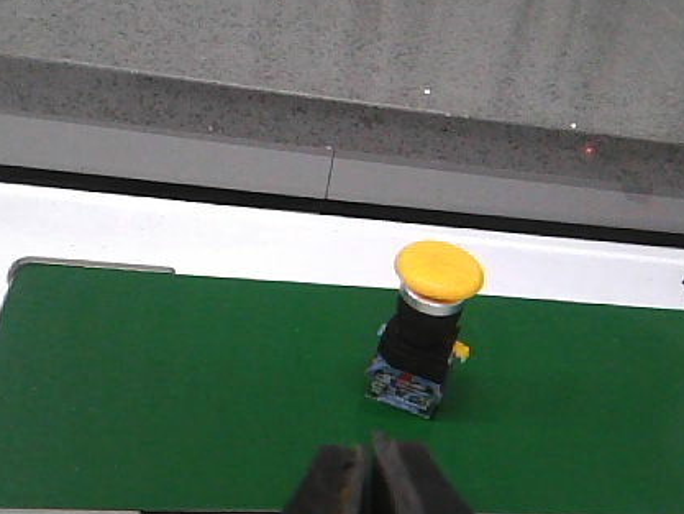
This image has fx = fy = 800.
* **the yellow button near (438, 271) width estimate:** 3.6 cm
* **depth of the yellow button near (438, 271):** 33.0 cm
